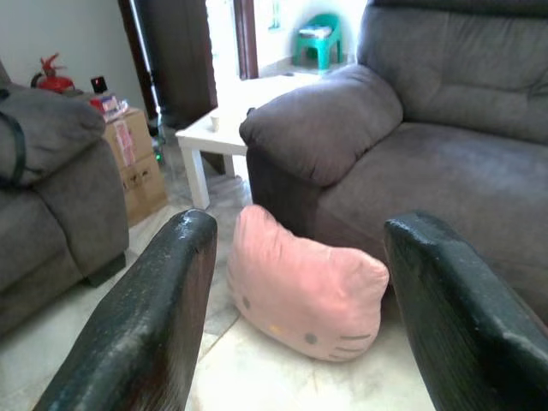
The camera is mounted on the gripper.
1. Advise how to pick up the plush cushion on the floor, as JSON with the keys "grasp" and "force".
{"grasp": "pinch a soft edge or corner between the fingers", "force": "gentle"}
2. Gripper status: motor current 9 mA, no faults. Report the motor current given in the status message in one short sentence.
The motor current is 9 mA.
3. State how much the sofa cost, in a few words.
Can't tell from the photo.
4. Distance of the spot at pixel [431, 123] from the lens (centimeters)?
101.2 cm
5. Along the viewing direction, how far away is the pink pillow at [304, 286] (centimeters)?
76.0 cm
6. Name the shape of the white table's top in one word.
Rectangular
